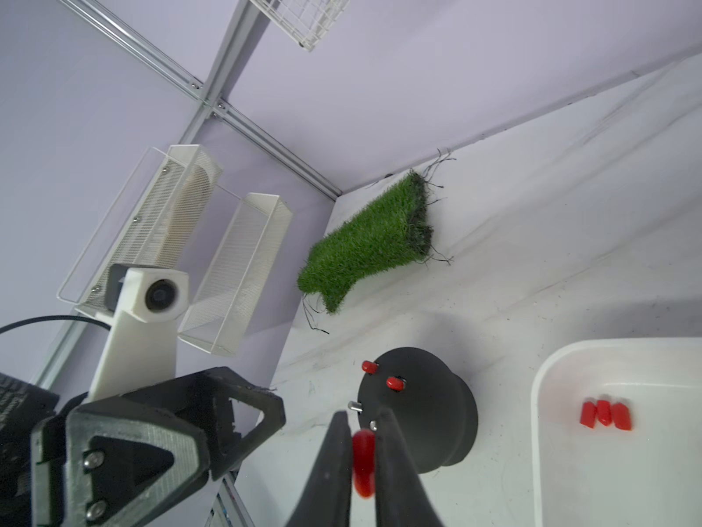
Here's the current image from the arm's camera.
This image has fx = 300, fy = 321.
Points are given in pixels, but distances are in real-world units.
direct distance the spot at (335,139)–the spot at (388,67): 237 mm.
range the spot at (269,236) to the spot at (268,326): 258 mm.
larger camera distance the spot at (599,237) or the spot at (335,139): The spot at (335,139).
the spot at (667,76) depth: 318 mm.
viewer distance to the spot at (269,236): 636 mm.
the spot at (278,96)–the spot at (667,76) distance: 624 mm.
camera range to the spot at (388,67): 485 mm.
measured depth of the spot at (278,96): 641 mm.
